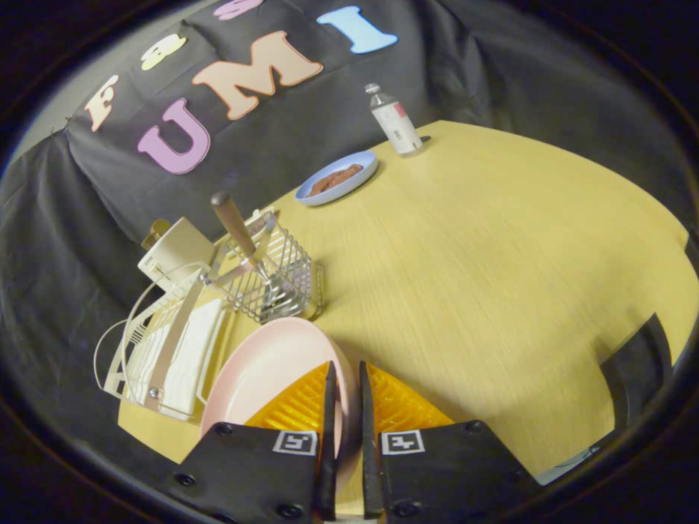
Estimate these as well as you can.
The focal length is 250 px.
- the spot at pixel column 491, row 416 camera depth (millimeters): 99
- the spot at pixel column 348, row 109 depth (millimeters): 624
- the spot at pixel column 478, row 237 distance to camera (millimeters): 210
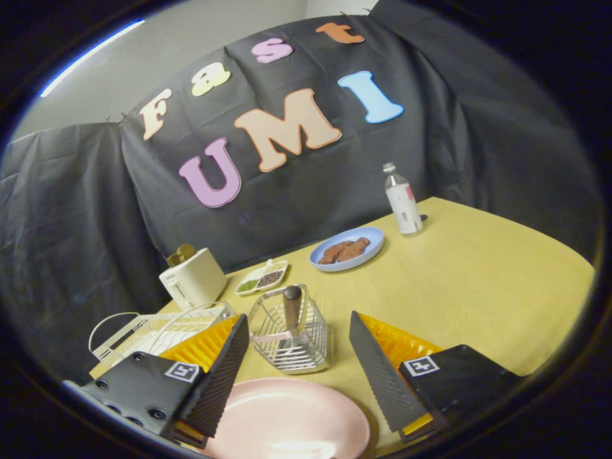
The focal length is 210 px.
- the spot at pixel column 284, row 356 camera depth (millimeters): 202
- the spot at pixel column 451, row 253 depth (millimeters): 309
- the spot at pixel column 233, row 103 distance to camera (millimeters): 738
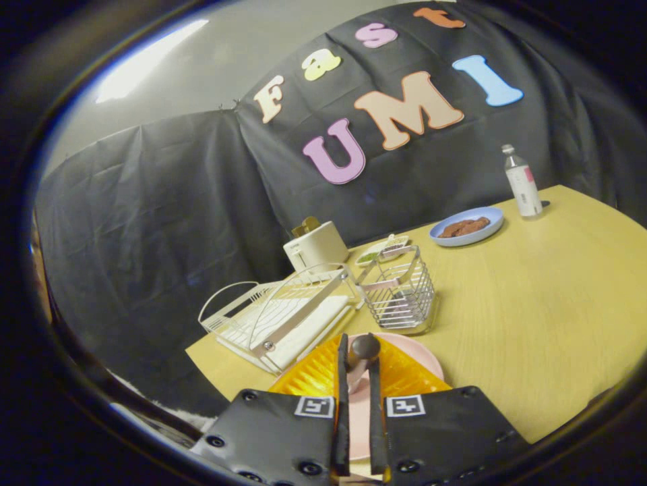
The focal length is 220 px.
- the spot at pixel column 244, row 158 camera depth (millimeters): 1307
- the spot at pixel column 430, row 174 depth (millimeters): 733
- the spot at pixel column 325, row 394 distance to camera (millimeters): 73
